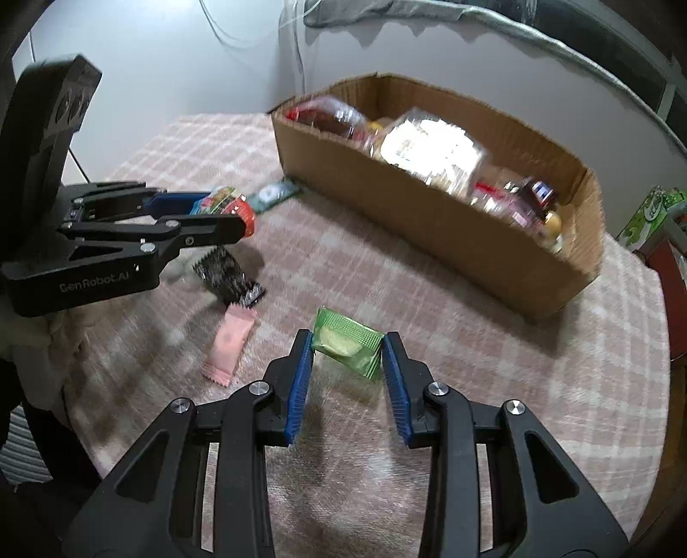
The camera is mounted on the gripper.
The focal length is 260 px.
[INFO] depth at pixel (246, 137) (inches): 11.1
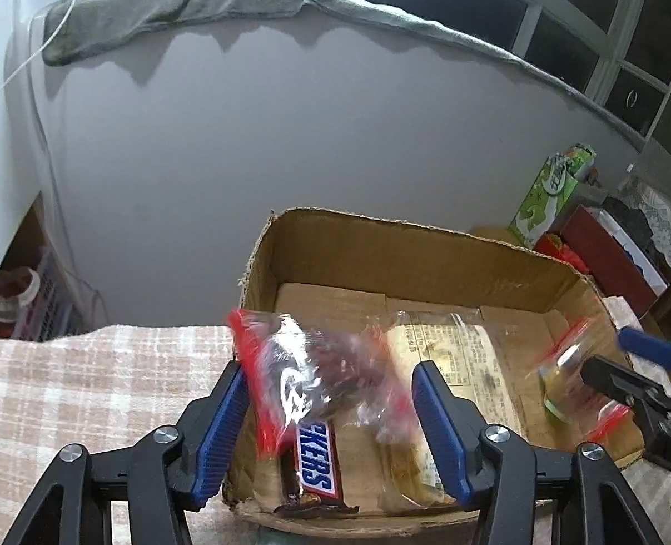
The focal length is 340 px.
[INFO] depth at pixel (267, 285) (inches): 8.1
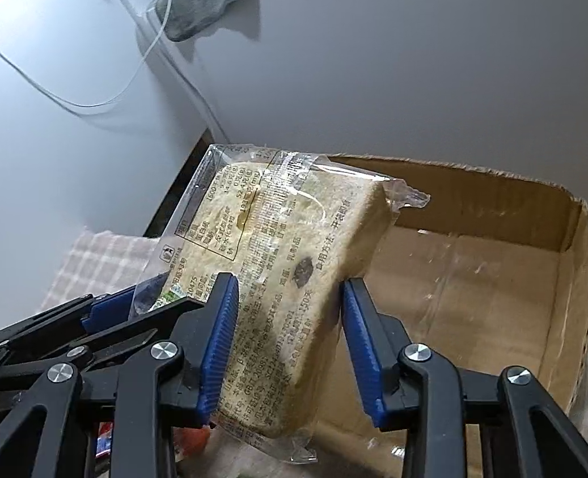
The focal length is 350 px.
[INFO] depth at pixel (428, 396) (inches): 2.6
